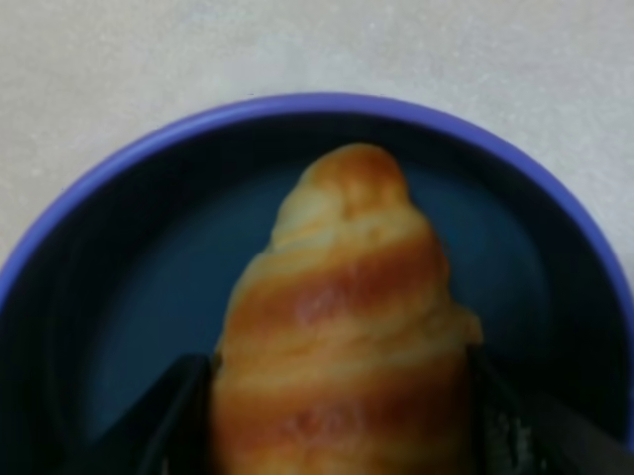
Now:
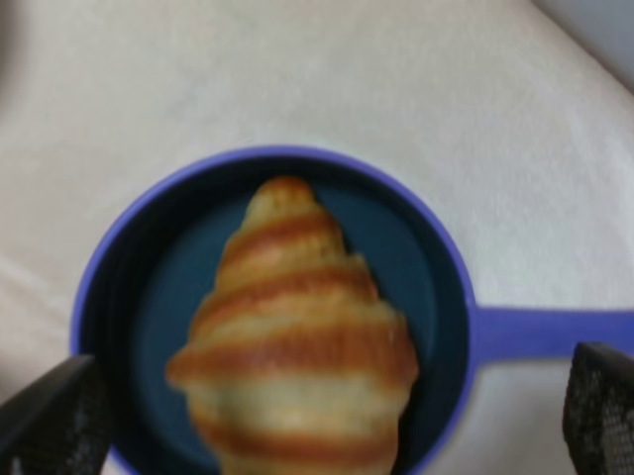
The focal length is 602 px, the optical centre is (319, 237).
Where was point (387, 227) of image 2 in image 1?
[501, 245]
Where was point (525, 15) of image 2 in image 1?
out of view
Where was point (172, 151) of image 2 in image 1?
[173, 86]
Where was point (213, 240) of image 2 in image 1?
[225, 237]
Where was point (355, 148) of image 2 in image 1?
[467, 114]
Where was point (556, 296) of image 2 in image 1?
out of view
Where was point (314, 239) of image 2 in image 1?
[415, 298]
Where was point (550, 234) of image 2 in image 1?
out of view
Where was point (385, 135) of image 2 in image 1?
[520, 96]
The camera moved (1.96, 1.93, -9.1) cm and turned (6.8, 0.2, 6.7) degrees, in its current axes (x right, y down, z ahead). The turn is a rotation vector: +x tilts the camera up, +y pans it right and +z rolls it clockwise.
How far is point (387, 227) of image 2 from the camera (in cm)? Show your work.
Match in image 1: (501, 245)
Lens distortion: small
With the camera's turn undone = (501, 245) rotated by (-6.8, -0.2, -6.7) degrees = (504, 295)
Shift in x = 504 − 387 = 117 px
Pixels from centre = 504 − 319 = 185 px
Depth = (focal length × move right − pixels from centre × move ahead) ÷ shift = (602 × 1.96 − 185 × (-9.1)) ÷ 117 = (1179.92 − (-1683.5)) ÷ 117 = 2863.42 ÷ 117 = 24.5 cm
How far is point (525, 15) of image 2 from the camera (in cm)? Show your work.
Match in image 1: out of view, so can't triangulate
Depth ≈ 25.1 cm
